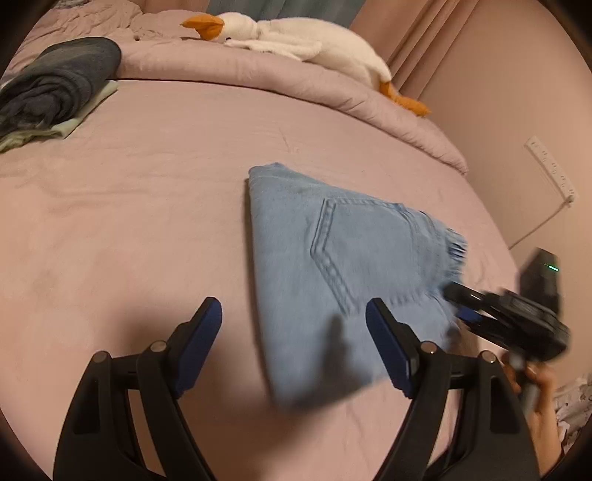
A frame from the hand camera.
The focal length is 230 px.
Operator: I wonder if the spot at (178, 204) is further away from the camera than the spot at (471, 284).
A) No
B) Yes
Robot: A) No
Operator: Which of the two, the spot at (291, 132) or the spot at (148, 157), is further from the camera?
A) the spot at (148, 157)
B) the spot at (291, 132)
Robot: B) the spot at (291, 132)
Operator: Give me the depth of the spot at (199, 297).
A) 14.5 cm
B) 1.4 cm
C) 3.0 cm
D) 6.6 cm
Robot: A) 14.5 cm
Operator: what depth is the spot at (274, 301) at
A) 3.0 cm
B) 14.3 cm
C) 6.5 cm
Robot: B) 14.3 cm
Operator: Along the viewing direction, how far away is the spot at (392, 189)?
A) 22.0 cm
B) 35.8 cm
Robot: B) 35.8 cm
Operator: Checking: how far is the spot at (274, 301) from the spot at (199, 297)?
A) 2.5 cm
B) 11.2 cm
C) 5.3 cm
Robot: C) 5.3 cm
